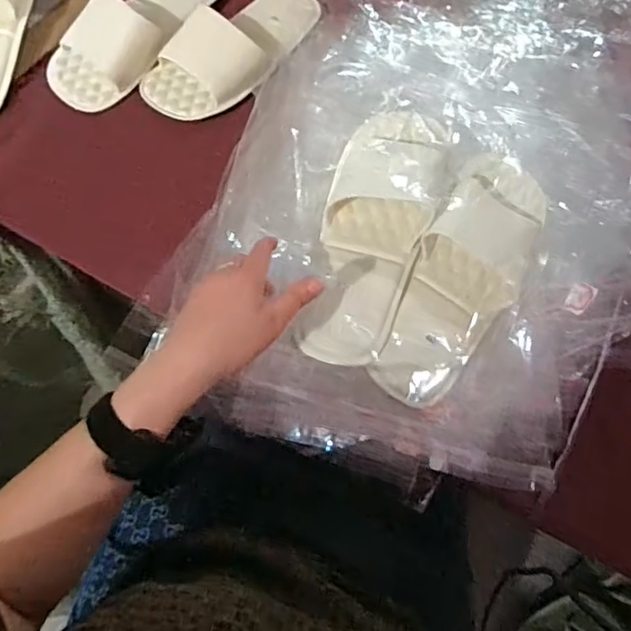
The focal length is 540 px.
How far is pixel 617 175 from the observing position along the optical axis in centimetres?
55.1

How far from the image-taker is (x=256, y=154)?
53.4 centimetres

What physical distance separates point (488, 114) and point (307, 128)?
0.208 metres

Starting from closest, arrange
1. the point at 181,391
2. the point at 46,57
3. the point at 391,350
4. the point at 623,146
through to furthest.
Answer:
the point at 181,391, the point at 391,350, the point at 623,146, the point at 46,57

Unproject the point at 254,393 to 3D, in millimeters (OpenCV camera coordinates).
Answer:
(-53, 68, 508)

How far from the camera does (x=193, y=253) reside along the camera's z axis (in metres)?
0.543

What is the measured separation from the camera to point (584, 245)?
0.556 meters

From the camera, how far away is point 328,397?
514 millimetres

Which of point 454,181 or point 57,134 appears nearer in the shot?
point 454,181

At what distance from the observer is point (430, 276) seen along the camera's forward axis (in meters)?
0.530

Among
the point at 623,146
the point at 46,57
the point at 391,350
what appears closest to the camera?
the point at 391,350

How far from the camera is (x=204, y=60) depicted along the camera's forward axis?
1.977ft

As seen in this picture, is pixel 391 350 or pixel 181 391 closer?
pixel 181 391

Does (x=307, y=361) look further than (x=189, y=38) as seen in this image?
No

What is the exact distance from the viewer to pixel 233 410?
50.3 centimetres

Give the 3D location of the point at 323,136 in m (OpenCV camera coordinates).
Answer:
(0.009, -0.191, 0.553)

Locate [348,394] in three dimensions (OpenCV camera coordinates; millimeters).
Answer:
(33, 71, 514)

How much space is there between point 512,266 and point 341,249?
0.560ft

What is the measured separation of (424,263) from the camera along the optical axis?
0.531m

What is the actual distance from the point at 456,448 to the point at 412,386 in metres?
0.068

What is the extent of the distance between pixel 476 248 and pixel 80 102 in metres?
0.471

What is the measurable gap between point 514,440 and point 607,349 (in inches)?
5.61

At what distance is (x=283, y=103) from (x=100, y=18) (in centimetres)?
25.5
